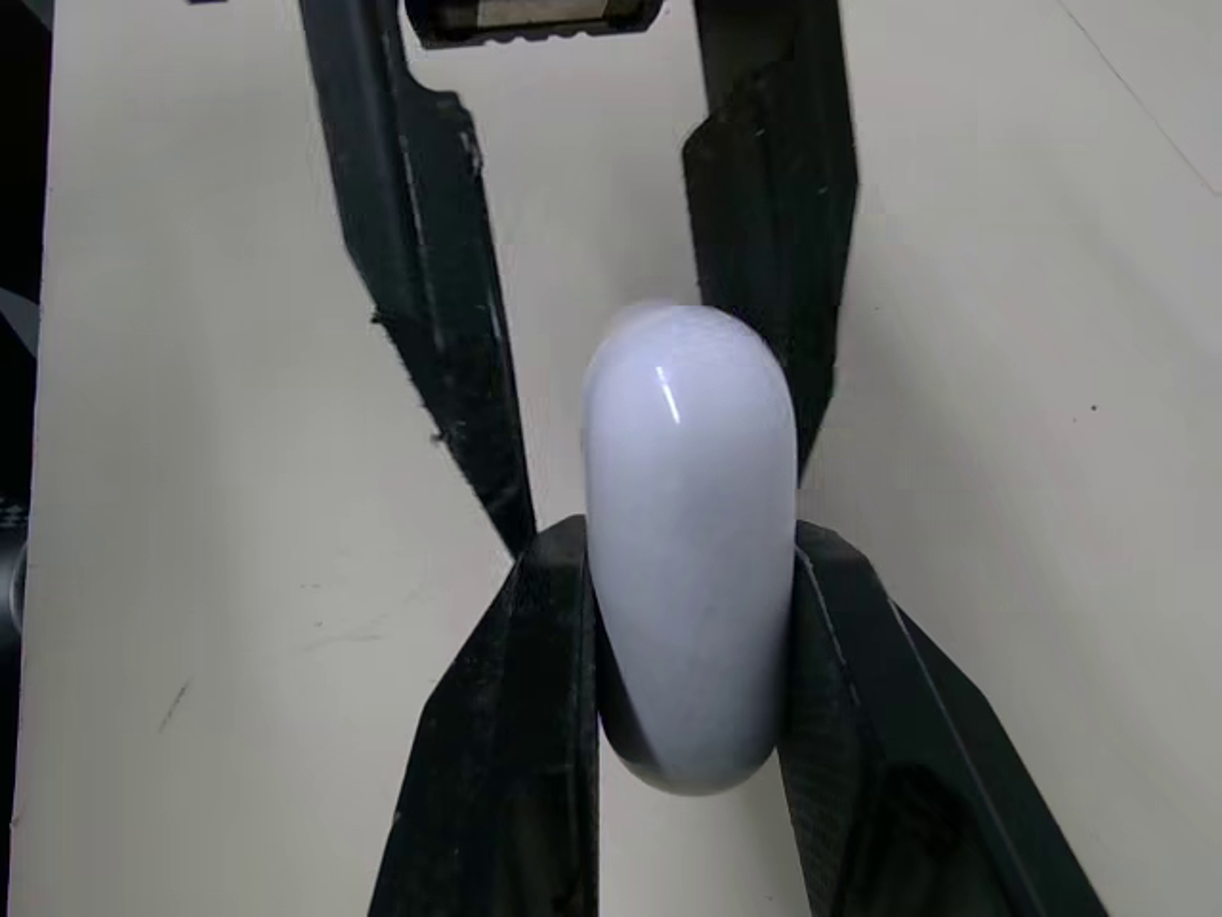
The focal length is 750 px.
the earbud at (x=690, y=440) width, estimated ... 0.019 metres
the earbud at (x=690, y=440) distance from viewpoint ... 0.065 metres
